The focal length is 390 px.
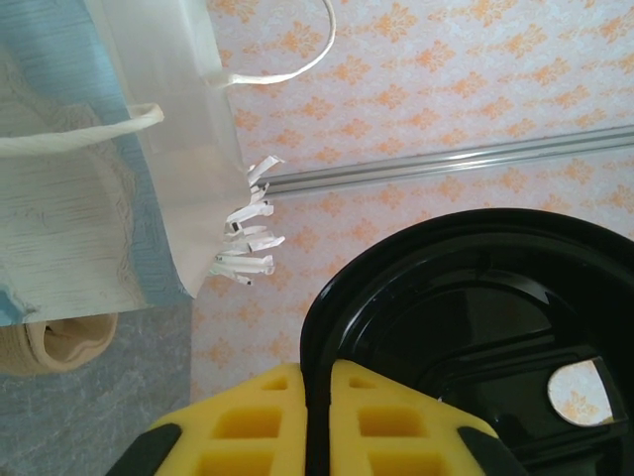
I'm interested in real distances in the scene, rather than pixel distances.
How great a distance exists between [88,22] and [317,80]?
0.53m

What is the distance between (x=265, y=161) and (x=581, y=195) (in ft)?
2.29

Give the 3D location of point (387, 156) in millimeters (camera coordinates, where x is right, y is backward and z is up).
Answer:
(154, -795, 169)

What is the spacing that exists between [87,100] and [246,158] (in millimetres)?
677

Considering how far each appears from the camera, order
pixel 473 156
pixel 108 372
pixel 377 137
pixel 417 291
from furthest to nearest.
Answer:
pixel 473 156 > pixel 377 137 > pixel 108 372 > pixel 417 291

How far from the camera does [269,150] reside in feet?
2.46

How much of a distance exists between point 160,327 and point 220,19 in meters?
0.45

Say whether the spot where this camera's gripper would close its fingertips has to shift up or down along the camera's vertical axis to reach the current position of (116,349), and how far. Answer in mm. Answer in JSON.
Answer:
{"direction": "down", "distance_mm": 109}

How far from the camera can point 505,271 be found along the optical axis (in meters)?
0.09

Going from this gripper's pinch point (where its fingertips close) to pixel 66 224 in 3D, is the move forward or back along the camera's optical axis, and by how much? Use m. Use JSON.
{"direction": "forward", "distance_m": 0.034}

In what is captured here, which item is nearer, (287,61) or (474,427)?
(474,427)

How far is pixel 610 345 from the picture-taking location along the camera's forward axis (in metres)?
0.09

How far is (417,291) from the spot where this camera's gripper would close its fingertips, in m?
0.03

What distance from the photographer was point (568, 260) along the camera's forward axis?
3.33 inches

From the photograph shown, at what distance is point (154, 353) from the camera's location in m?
0.59

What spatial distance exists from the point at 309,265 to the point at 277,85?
1.158 feet

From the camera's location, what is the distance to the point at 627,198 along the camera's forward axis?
2.417 ft

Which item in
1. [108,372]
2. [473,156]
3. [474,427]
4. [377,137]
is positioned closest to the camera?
[474,427]

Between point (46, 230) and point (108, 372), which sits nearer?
point (46, 230)

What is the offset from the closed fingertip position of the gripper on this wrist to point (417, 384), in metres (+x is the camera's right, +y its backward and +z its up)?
(0.025, -0.005, -0.002)

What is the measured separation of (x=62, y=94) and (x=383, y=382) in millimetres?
112

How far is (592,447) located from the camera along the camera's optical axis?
9.9 centimetres

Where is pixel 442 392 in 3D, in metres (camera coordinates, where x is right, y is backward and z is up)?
(0.032, -0.097, -0.038)

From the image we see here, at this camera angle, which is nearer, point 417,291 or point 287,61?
point 417,291

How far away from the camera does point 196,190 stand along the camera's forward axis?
0.753 ft

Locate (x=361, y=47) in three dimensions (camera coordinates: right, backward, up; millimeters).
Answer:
(67, -533, 263)

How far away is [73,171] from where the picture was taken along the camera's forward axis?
0.388 ft
